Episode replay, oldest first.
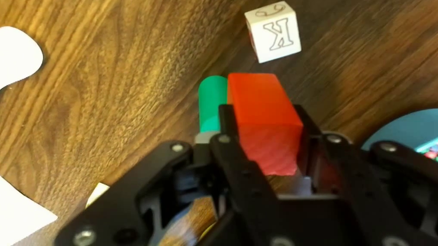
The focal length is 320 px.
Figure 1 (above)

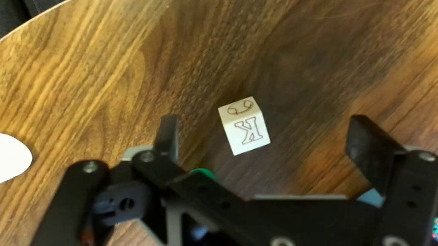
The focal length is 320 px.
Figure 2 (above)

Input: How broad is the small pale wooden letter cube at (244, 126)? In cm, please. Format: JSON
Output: {"estimate_cm": 3.1}
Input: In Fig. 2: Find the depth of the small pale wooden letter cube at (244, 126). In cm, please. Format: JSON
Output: {"estimate_cm": 23.5}
